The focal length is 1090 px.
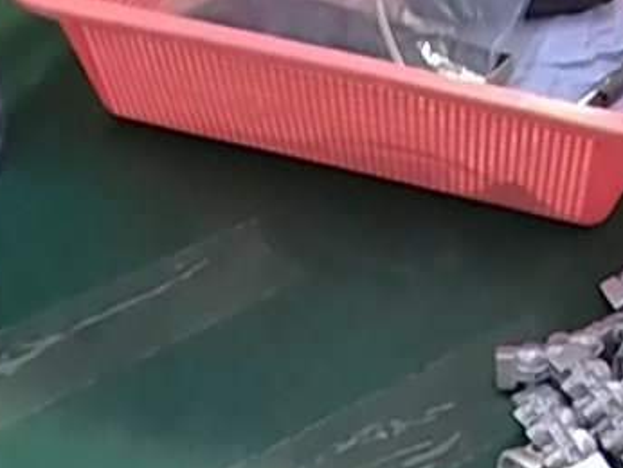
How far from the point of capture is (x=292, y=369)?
413mm

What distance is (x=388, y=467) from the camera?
1.246 ft

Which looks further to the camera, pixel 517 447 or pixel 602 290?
pixel 602 290

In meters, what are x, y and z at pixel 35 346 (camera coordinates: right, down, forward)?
(-0.103, 0.042, 0.426)

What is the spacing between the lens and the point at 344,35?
497 millimetres

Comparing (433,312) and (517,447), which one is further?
(433,312)

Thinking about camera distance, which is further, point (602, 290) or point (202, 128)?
point (202, 128)

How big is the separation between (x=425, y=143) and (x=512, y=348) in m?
0.10

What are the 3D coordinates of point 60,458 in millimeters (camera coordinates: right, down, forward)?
(-85, 77, 387)

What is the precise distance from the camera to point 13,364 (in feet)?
1.38

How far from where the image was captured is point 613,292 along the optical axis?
0.43 m

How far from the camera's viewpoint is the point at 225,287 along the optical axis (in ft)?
1.46

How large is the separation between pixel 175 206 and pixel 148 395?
0.356ft

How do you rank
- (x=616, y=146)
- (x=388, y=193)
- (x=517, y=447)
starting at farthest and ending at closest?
(x=388, y=193) > (x=616, y=146) > (x=517, y=447)

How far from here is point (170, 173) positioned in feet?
1.65

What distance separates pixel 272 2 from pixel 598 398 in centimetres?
24.9

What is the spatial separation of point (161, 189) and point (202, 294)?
0.07m

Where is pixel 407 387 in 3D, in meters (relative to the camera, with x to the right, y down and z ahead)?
(0.036, 0.058, 0.406)

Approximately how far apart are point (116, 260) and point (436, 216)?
0.14 metres

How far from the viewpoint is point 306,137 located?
0.48 m

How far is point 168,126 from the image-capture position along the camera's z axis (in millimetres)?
509

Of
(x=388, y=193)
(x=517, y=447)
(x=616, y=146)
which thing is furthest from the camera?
(x=388, y=193)

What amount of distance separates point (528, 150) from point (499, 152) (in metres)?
0.01
